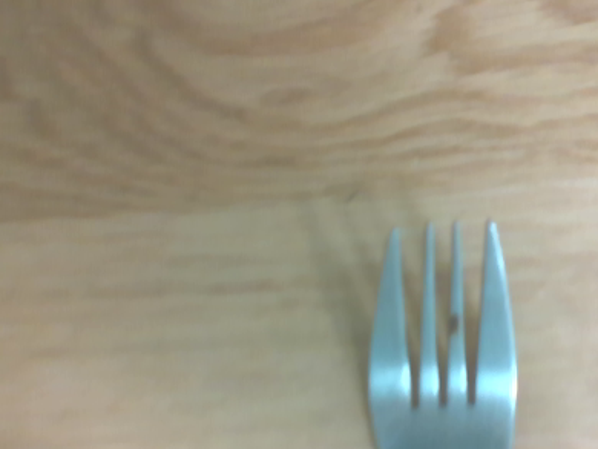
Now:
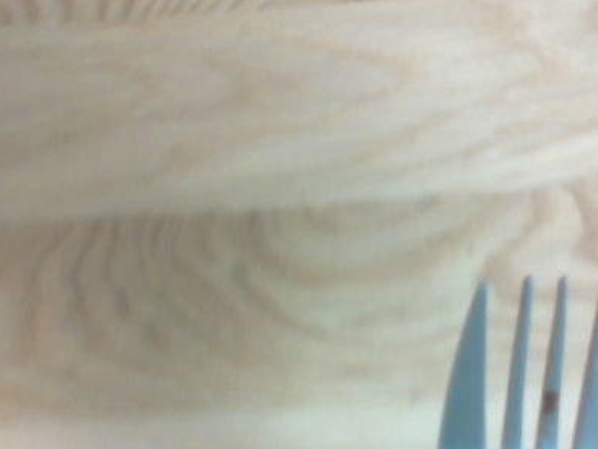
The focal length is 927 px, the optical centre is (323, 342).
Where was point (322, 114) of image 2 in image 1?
out of view
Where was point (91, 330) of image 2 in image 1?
out of view
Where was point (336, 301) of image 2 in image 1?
[253, 75]
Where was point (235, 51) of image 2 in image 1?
out of view
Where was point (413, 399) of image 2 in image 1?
[347, 192]
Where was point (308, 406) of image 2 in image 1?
[222, 203]
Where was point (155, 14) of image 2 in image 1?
out of view
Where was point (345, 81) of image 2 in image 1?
out of view
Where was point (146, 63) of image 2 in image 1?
out of view
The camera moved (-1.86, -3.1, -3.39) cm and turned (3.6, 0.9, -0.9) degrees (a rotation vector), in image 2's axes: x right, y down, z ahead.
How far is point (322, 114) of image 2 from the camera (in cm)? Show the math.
Same point in image 1: out of view, so can't triangulate
Estimated depth ~ 22.2 cm
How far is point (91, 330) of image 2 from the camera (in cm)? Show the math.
Same point in image 1: out of view, so can't triangulate
Estimated depth ~ 21.7 cm
